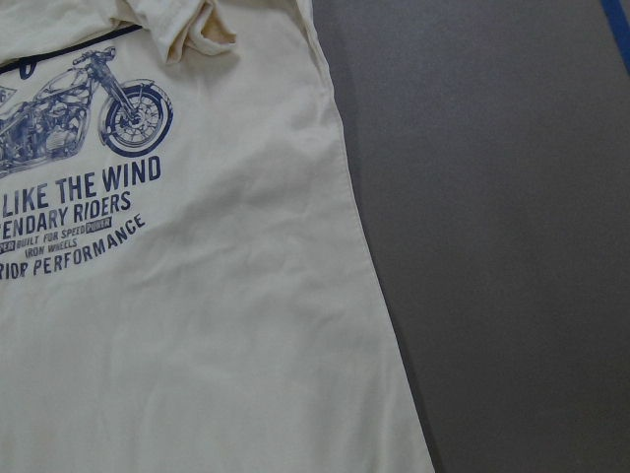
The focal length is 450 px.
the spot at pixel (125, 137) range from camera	299mm
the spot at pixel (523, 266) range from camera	240mm
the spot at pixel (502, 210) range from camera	248mm
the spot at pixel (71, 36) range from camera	320mm
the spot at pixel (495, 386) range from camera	229mm
